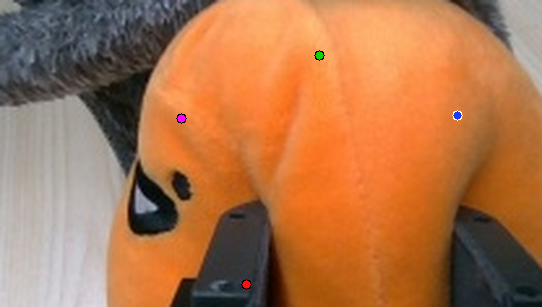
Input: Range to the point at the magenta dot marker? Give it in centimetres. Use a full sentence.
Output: The distance between the lens and the point at the magenta dot marker is 9.7 cm.
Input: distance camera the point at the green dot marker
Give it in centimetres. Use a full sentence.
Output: The point at the green dot marker lies at roughly 8.6 cm from the camera.
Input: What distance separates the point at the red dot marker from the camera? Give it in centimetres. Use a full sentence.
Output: The estimated depth of the point at the red dot marker from the camera is 7.0 cm.
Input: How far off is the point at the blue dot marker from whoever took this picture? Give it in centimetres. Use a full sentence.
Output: The z-distance from the camera to the point at the blue dot marker is 8.6 cm.
